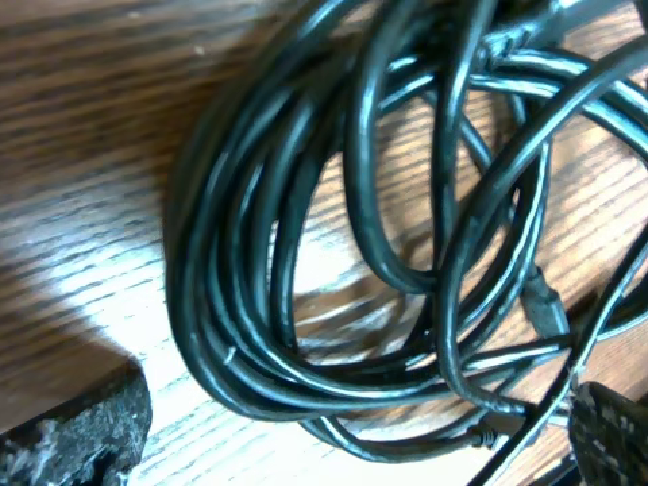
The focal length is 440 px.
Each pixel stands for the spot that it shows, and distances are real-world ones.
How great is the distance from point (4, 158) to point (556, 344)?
146 millimetres

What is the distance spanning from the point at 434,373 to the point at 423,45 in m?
0.079

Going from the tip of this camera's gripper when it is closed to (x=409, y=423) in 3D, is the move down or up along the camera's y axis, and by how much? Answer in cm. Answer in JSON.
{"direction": "down", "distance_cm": 2.9}

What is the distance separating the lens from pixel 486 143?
0.105 metres

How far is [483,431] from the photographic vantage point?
15.9 cm

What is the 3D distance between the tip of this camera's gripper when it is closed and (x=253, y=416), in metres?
0.025

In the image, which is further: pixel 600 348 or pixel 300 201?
pixel 600 348

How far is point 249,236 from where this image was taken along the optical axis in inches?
3.27

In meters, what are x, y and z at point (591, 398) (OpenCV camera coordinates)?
(0.054, 0.032, 0.084)

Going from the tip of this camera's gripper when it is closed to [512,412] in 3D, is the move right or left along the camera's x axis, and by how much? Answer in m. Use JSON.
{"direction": "right", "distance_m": 0.048}

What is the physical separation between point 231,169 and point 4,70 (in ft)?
0.110

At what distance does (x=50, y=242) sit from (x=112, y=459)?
0.044 metres

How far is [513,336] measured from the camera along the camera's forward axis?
0.155 m

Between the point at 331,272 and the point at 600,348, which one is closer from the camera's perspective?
the point at 331,272

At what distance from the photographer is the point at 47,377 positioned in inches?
3.52

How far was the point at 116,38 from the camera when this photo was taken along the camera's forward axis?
0.228ft

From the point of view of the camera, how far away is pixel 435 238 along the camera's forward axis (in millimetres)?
101

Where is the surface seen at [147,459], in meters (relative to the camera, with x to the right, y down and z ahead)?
(-0.042, 0.052, 0.109)

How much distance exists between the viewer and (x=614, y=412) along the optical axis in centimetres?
7.6

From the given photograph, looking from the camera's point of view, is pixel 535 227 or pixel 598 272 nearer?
pixel 535 227

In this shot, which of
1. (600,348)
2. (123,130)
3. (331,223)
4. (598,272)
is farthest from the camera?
(600,348)

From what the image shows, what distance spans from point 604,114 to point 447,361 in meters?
0.066

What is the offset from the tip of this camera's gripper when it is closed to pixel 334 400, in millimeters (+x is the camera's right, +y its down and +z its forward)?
(-5, 4, 10)

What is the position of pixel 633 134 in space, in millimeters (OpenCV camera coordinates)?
(71, -25, 95)

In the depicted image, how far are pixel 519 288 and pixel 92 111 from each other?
0.102m

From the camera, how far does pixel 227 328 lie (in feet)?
0.292

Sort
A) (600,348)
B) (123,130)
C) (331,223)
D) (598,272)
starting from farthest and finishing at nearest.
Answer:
(600,348)
(598,272)
(331,223)
(123,130)
